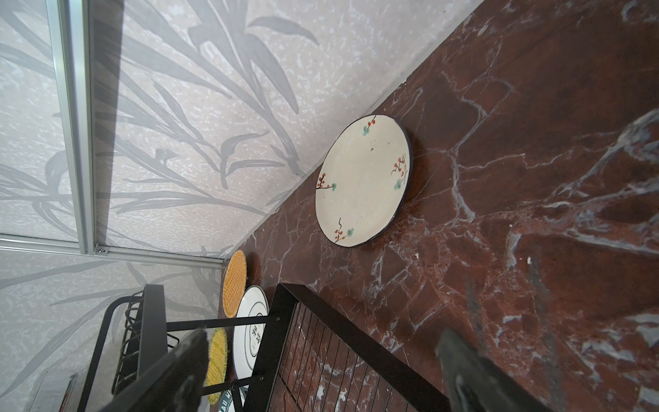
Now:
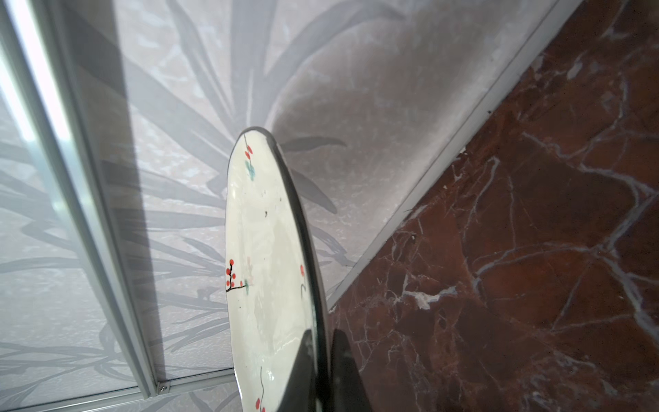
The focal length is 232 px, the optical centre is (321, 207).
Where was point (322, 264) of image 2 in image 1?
[276, 164]
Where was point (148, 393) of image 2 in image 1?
[86, 250]
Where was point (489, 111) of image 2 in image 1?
[430, 53]
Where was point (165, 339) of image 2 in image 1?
[113, 195]
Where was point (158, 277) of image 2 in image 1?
[120, 118]
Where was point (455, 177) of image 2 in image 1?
[393, 102]
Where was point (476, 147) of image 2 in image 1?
[412, 79]
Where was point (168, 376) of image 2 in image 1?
[108, 241]
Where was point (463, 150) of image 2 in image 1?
[404, 81]
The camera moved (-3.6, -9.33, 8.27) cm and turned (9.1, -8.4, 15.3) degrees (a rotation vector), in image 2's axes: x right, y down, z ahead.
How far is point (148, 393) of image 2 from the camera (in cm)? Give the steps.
Match in image 1: (86, 250)
Lens distortion: small, but non-square pixels can throw off triangulation
Depth: about 64.8 cm
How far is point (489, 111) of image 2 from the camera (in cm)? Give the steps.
Match in image 1: (430, 53)
Lens distortion: small, but non-square pixels can throw off triangulation
Depth: about 25.8 cm
